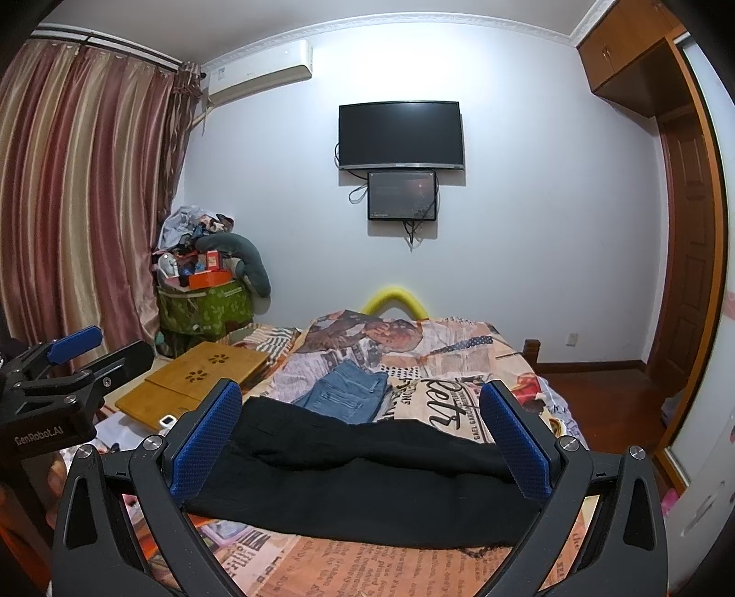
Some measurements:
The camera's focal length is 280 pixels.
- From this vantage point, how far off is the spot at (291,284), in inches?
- 73.6 in
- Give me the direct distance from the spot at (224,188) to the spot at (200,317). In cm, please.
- 96.3 cm
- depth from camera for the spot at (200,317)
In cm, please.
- 155.7 cm
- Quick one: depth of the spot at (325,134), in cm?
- 156.1 cm
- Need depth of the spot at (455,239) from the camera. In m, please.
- 1.573 m
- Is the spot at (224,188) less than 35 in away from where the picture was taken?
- No
